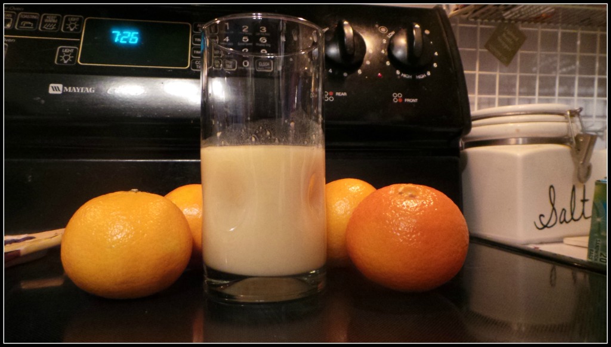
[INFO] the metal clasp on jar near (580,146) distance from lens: 0.424 meters.
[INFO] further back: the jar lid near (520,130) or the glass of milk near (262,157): The jar lid.
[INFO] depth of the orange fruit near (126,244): 0.259 meters.
